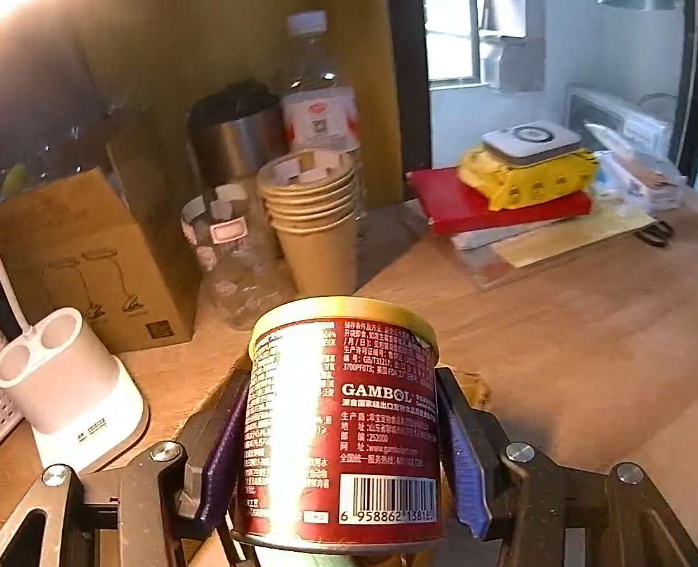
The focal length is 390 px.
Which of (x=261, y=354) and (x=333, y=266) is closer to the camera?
(x=261, y=354)

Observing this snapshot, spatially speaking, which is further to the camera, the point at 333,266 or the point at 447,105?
the point at 447,105

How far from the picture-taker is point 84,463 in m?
0.20

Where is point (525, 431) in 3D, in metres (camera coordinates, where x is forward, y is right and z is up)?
(0.216, 0.111, -0.094)

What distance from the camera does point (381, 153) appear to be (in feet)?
1.25

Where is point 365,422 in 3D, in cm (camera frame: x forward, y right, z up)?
(8.3, 0.4, -3.1)

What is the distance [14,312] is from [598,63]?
2.74 meters

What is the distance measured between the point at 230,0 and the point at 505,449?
374 mm

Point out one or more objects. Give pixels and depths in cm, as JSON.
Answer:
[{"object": "gold lid", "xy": [344, 310], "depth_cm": 9.7}]

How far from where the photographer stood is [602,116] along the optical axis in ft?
5.58

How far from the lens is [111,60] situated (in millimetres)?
249

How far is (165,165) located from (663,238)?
51.3 centimetres

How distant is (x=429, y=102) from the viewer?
18.41 inches

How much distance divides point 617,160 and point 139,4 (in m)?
0.53

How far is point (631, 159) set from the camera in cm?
34.8

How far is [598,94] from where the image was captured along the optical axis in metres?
1.72

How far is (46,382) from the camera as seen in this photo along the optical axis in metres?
0.21

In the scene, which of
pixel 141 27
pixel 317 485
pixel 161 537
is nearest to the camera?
pixel 161 537
